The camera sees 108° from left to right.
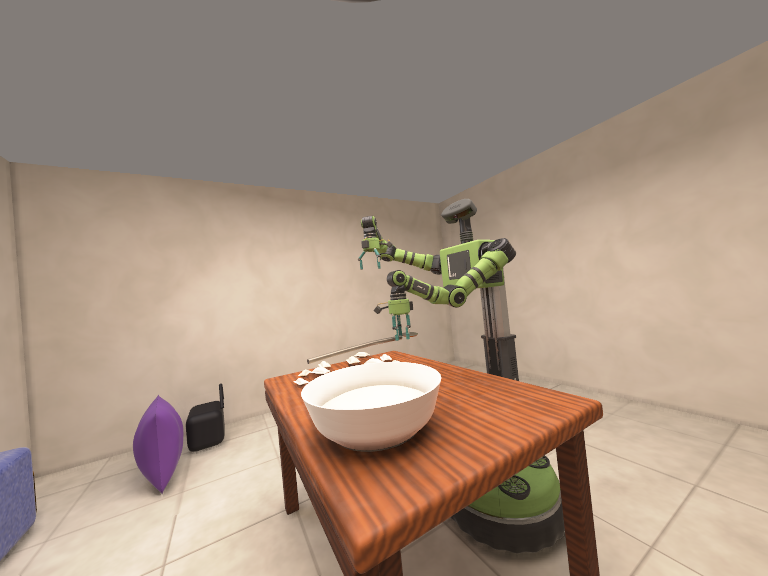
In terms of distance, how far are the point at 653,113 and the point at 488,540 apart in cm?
316.4

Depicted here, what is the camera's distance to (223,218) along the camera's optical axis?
9.606 feet

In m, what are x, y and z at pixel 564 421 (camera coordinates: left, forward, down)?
(-0.531, 0.820, 0.393)

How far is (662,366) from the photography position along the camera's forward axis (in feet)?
7.493

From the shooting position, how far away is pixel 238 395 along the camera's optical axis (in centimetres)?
289.0

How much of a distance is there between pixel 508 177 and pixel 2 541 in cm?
471.5

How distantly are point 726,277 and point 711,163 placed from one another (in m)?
0.814

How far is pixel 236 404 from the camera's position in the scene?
2.876 metres

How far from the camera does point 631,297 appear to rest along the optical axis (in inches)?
95.39

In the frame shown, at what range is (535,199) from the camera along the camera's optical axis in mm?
3083

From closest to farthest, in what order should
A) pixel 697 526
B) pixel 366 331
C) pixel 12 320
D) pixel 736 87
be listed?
1. pixel 697 526
2. pixel 736 87
3. pixel 12 320
4. pixel 366 331

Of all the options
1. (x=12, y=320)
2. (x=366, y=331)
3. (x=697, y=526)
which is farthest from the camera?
(x=366, y=331)

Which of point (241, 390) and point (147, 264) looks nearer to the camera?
point (147, 264)

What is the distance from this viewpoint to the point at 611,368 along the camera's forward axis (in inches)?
101.99

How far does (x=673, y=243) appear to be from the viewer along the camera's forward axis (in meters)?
2.173

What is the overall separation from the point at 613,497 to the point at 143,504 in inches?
107.09

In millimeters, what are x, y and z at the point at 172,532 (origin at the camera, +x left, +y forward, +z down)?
(1136, 1496, 1313)

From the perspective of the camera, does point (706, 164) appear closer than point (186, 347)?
Yes

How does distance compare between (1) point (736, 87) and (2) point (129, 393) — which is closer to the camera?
(1) point (736, 87)

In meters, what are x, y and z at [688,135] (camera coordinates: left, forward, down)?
(-2.253, 2.061, -1.129)

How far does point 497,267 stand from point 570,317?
2214 millimetres

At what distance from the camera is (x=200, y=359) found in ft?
9.020

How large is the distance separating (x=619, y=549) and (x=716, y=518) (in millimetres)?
532
